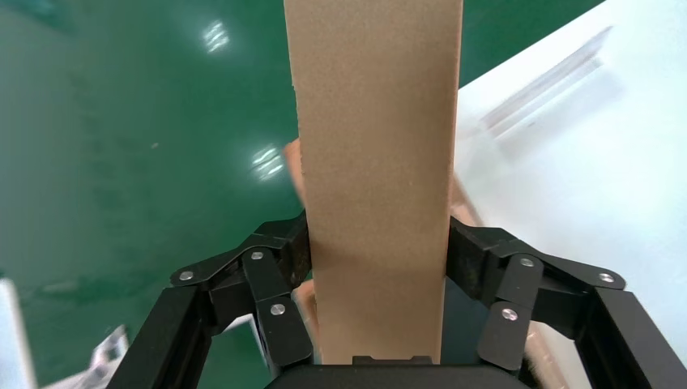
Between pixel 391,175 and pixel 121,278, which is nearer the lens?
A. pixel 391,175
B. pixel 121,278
A
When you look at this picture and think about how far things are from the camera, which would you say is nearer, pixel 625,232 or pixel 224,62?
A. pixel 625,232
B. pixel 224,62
A
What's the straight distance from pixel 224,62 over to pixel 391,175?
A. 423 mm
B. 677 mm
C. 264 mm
B
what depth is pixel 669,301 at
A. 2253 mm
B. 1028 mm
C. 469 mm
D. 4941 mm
C
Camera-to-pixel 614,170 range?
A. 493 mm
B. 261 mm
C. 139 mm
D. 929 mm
A
